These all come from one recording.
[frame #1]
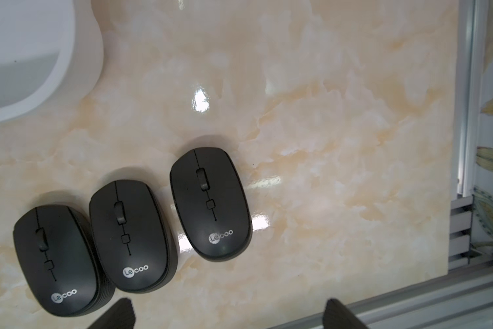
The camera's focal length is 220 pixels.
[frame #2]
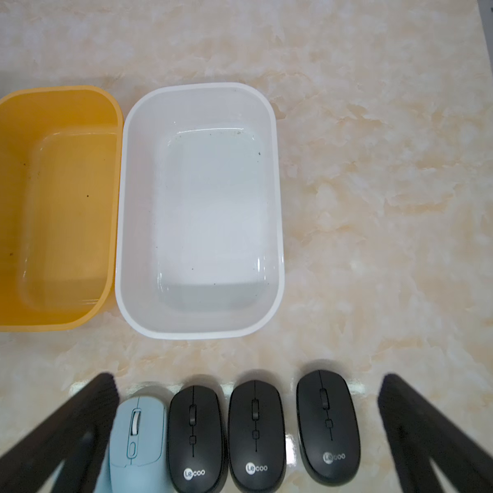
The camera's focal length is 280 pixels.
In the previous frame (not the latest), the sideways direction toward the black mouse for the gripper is left.
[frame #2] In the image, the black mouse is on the right.
